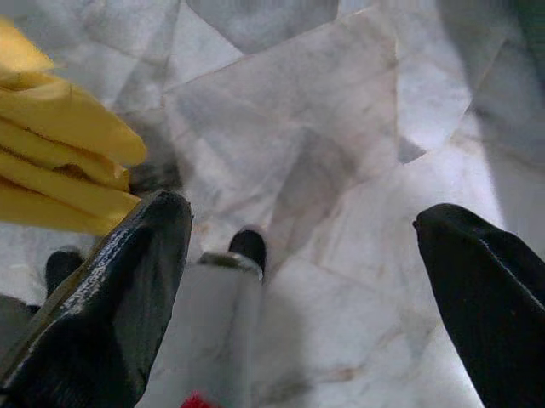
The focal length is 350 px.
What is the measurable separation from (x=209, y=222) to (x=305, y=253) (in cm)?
18.7

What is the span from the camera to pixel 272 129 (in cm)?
65.5

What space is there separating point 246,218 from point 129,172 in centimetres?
23.6

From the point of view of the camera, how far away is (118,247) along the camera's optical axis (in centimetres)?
6.7

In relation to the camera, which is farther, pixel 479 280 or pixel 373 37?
pixel 373 37

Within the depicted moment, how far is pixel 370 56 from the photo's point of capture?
0.671 metres

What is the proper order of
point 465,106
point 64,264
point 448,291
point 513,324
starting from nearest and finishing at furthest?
point 513,324 → point 448,291 → point 64,264 → point 465,106

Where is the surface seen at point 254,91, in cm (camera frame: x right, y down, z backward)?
(-3.7, -20.8, -66.0)

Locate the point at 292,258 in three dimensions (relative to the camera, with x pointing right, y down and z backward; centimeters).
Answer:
(3.5, 10.9, -63.4)

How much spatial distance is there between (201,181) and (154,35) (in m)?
0.304

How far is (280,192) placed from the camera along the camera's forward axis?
2.125 ft

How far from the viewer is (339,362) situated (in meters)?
0.619

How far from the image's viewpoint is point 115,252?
66mm

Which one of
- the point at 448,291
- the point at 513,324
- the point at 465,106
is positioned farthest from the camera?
the point at 465,106

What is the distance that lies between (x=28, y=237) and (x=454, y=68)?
872 mm

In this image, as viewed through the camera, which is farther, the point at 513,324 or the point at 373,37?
the point at 373,37

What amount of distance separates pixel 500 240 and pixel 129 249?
75 mm

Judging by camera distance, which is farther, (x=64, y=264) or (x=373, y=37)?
(x=373, y=37)

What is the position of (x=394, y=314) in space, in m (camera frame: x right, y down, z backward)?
(0.221, 0.209, -0.626)

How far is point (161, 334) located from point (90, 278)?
27 mm

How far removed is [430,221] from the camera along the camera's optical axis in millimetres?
93

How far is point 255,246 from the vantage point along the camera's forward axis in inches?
23.86

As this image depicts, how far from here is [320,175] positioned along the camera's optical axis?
0.651 m
